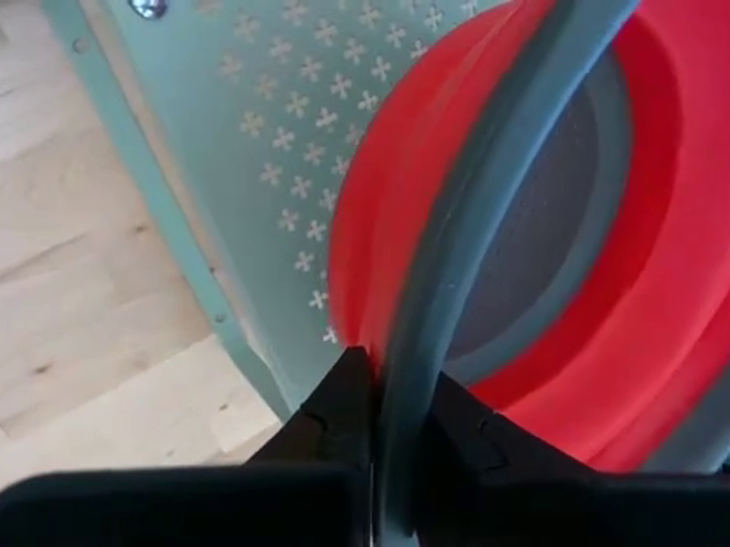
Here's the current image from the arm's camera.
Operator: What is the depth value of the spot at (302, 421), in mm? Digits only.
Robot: 70
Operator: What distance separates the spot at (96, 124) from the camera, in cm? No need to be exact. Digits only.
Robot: 25
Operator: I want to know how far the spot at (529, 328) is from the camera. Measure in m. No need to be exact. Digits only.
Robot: 0.18
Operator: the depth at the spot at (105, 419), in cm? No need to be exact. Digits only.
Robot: 30
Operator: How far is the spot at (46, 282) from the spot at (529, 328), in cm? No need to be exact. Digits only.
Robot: 25
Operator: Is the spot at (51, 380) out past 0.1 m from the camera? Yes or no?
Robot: Yes.
